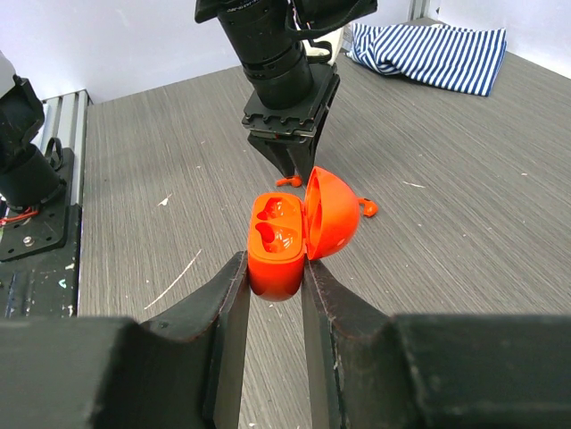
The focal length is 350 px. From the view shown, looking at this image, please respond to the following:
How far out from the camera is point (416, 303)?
11.75 inches

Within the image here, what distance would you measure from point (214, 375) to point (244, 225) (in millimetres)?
312

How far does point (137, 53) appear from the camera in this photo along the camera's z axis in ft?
2.125

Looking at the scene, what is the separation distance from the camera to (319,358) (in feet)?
0.239

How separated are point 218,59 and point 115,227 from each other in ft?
1.474

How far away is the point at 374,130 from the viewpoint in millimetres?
474

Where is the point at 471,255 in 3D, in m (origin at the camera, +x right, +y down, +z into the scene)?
(0.178, 0.034, 0.325)

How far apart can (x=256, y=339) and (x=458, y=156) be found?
320 mm

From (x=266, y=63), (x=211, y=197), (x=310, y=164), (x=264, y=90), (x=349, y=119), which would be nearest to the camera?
(x=266, y=63)

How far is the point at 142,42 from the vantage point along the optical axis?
63.8 cm

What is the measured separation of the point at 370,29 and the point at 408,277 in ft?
1.736

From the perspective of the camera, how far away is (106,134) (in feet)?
1.789

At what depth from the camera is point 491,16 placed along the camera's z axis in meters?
0.630

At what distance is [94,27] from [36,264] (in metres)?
0.446

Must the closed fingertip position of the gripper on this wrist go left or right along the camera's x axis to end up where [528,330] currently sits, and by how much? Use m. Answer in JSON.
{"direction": "right", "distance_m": 0.026}

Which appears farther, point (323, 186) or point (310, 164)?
point (310, 164)

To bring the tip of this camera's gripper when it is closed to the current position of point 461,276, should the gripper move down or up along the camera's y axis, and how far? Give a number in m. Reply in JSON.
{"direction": "down", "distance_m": 0.034}

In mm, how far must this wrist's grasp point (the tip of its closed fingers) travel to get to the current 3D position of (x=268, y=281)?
28

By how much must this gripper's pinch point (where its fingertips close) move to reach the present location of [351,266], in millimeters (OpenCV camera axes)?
(68, 28, 181)

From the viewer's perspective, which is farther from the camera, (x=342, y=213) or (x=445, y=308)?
(x=445, y=308)

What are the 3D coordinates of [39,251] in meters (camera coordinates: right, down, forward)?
(-0.265, 0.036, 0.381)

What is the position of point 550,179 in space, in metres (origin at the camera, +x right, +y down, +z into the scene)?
(0.295, -0.043, 0.379)

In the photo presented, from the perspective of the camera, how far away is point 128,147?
0.512 meters

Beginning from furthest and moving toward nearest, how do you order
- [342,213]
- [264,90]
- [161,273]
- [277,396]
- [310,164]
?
[310,164] → [161,273] → [264,90] → [277,396] → [342,213]

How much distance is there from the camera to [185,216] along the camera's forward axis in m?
0.401

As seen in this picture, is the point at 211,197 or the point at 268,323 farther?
the point at 211,197

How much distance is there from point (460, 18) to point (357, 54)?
271 mm
